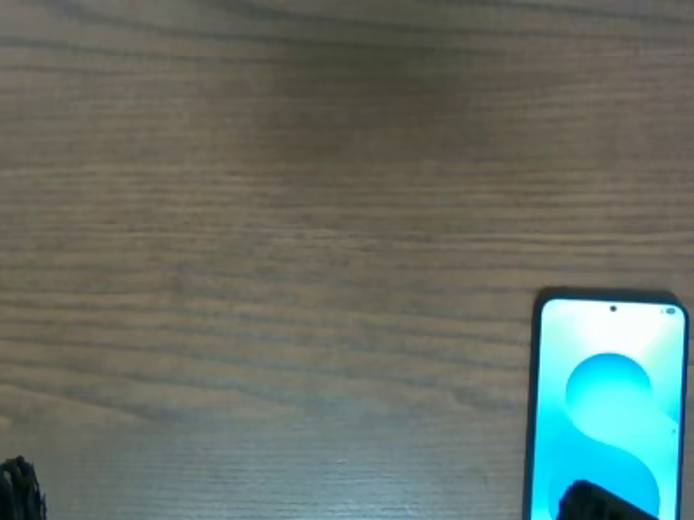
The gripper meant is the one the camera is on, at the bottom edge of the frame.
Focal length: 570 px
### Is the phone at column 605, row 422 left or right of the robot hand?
right

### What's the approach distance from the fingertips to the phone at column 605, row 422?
165 mm

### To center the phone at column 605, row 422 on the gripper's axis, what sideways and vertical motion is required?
158 mm right / 104 mm down

